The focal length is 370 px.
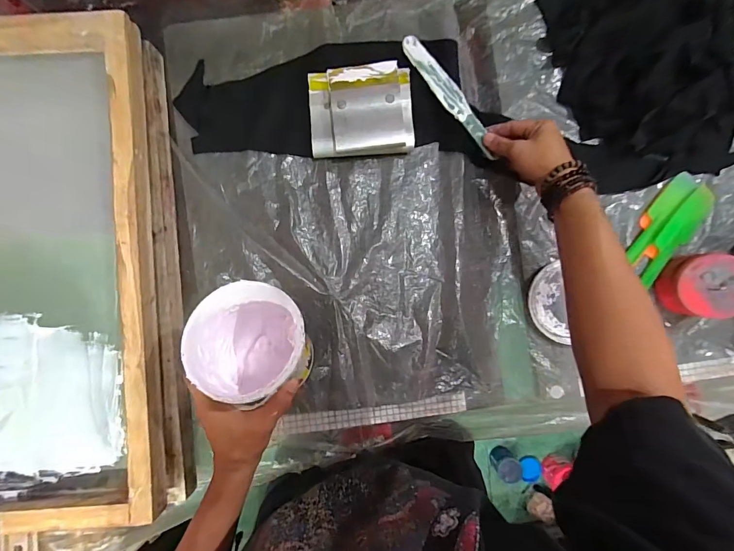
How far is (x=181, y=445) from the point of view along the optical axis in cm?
53.5

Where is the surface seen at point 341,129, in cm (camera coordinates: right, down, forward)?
(-3.7, -20.8, 53.3)

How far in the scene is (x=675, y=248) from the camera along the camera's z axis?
58.2 centimetres

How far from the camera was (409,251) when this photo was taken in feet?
1.90

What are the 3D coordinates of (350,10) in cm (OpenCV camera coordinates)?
(-2.6, -40.8, 57.5)

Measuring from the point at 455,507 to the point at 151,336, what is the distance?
16.68 inches

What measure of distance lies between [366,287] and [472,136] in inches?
10.79

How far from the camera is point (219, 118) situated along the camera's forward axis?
572mm

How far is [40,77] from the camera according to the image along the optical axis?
512mm

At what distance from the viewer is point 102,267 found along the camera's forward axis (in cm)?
51.3

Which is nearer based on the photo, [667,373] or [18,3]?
[667,373]

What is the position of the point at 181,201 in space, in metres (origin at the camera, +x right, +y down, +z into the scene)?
(-0.288, -0.114, 0.578)

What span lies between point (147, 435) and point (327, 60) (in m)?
0.58

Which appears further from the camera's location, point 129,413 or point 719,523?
point 129,413

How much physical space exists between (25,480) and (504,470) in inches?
53.41

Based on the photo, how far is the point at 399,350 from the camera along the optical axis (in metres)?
0.57

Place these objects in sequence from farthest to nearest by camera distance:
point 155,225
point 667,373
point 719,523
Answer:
point 155,225 > point 667,373 > point 719,523

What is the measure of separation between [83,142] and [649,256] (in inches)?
33.90

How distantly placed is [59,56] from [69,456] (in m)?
0.55

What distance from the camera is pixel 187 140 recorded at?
572 millimetres

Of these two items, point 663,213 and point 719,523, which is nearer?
point 719,523

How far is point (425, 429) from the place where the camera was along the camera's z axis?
22.98 inches

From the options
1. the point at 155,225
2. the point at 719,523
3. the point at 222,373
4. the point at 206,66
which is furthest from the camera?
the point at 206,66
